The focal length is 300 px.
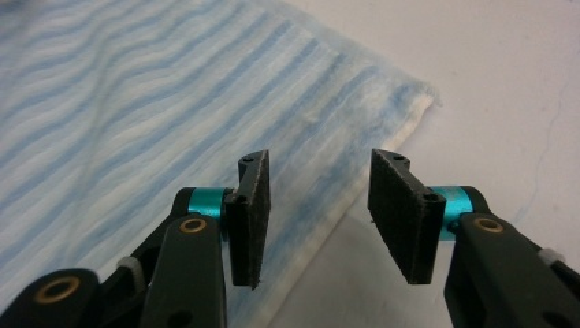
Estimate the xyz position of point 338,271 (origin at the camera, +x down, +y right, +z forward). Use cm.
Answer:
(3.8, 1.7, 10.5)

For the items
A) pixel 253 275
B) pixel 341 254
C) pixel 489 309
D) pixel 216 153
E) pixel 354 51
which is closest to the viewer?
pixel 489 309

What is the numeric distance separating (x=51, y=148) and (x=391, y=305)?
161mm

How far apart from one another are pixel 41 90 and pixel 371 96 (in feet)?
0.560

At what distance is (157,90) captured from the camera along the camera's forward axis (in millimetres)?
150

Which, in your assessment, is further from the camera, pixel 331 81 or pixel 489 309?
pixel 331 81

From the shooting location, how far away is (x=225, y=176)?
123 millimetres

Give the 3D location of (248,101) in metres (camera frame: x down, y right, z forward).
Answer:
(-0.029, -0.020, 0.142)

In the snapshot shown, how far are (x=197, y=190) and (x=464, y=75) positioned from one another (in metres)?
0.131

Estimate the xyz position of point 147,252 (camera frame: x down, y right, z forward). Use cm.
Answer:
(2.0, -3.1, 6.5)

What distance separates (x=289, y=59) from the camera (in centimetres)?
15.2

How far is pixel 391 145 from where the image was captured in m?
0.125

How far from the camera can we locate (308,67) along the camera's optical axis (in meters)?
0.148

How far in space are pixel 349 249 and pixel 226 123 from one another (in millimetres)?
77

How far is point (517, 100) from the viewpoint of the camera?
130 mm

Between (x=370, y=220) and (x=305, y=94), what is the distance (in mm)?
65

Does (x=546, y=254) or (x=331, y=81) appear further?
(x=331, y=81)

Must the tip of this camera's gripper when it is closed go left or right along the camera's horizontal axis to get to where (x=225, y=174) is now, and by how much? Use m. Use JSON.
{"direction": "left", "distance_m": 0.036}

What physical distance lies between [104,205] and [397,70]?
0.145 metres

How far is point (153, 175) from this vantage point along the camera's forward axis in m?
0.128

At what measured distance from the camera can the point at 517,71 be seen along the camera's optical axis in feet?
0.449

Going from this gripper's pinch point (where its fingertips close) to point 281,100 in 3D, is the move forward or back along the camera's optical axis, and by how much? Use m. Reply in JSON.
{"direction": "forward", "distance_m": 0.028}

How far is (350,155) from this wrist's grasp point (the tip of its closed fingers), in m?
0.023

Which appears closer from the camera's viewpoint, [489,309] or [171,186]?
[489,309]

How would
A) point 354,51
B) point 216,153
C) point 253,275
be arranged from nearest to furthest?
point 253,275, point 216,153, point 354,51

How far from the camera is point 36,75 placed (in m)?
0.162

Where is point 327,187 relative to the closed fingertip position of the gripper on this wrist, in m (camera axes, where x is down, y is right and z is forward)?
(0.003, 0.006, 0.006)
